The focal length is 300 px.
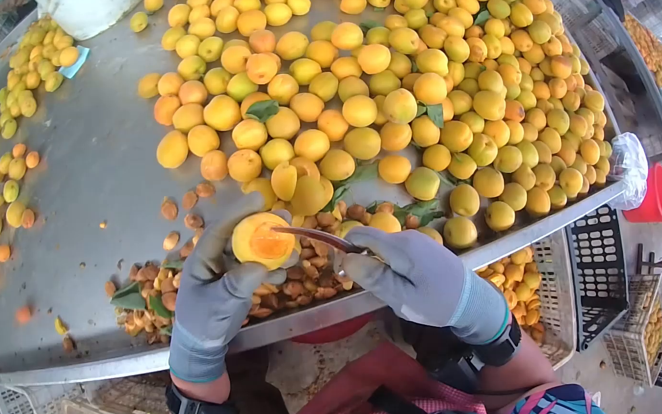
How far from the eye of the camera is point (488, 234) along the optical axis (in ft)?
1.368

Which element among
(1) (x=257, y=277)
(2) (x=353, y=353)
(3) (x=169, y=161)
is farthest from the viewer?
(2) (x=353, y=353)

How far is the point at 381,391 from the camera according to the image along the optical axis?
34.5 centimetres

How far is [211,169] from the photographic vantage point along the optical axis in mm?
353

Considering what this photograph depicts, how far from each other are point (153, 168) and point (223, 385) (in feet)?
1.046

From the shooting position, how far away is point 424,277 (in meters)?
0.201

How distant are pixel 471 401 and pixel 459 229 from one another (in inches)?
9.97

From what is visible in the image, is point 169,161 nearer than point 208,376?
No

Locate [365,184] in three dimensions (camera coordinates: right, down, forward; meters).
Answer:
(0.046, -0.030, 0.398)

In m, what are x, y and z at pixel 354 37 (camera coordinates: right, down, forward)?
(0.033, -0.254, 0.391)

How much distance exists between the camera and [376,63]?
381 mm

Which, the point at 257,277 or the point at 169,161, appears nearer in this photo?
the point at 257,277

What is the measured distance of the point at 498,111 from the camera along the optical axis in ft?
1.237

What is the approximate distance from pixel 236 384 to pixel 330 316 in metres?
0.248

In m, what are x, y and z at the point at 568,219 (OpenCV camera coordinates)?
(0.401, 0.011, 0.383)

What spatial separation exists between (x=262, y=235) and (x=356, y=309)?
0.167 meters

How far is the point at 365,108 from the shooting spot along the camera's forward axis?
358 millimetres

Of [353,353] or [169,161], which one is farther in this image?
[353,353]

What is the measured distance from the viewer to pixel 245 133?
36.0 cm

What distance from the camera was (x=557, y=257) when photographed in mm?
597

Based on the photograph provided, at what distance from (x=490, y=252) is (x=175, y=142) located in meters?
0.447

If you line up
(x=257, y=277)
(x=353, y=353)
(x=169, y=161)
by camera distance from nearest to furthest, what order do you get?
(x=257, y=277), (x=169, y=161), (x=353, y=353)

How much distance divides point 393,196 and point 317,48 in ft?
0.828
